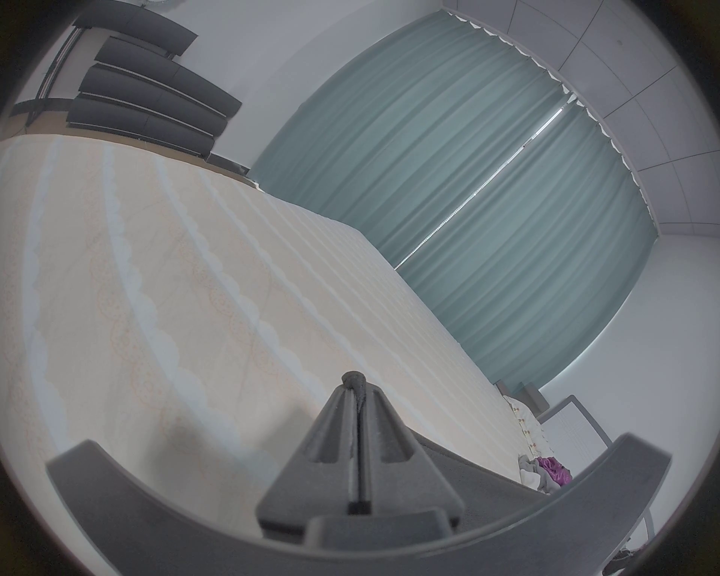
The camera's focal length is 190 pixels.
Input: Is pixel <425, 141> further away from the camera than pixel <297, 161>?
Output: No.
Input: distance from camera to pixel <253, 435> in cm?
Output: 8.7 centimeters.
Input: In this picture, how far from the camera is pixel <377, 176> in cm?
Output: 133.6 centimeters.
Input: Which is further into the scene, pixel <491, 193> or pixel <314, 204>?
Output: Pixel <314, 204>.
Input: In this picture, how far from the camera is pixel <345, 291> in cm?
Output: 33.9 centimeters.
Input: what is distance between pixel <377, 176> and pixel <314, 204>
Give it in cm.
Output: 56.0 centimeters.
